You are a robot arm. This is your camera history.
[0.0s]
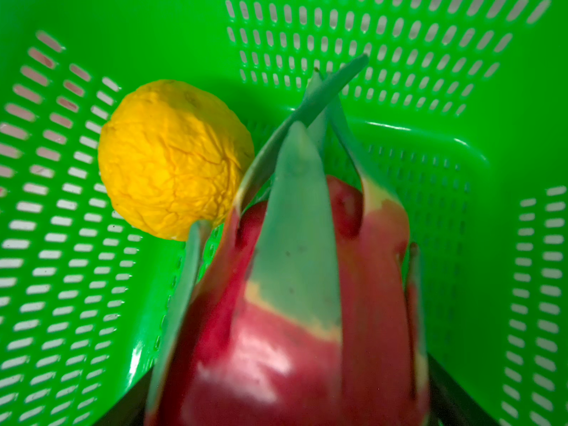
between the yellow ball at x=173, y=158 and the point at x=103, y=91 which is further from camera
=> point at x=103, y=91
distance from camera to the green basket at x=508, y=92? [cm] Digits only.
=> 10.6
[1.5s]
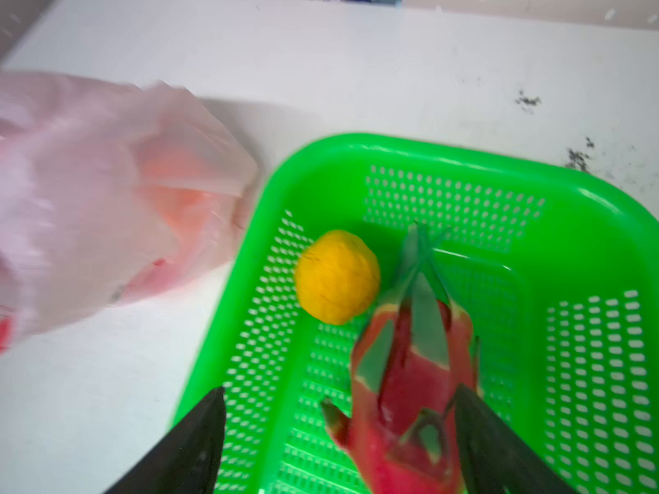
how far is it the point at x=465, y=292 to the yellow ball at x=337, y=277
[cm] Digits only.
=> 13.2
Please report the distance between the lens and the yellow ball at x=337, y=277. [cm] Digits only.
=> 20.5
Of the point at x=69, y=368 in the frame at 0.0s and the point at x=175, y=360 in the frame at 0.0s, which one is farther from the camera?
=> point at x=69, y=368 in the frame at 0.0s
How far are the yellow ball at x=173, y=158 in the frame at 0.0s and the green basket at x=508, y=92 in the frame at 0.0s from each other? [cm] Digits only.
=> 15.4
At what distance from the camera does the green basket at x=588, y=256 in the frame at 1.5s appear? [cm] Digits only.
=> 18.8
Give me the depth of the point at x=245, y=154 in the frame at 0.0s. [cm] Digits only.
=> 11.7
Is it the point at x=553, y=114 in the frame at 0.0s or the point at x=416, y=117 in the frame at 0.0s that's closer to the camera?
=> point at x=553, y=114 in the frame at 0.0s
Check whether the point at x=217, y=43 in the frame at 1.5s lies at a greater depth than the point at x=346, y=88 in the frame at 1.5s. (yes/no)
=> Yes.
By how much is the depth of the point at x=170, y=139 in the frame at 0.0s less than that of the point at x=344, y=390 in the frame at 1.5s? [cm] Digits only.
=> 14.1
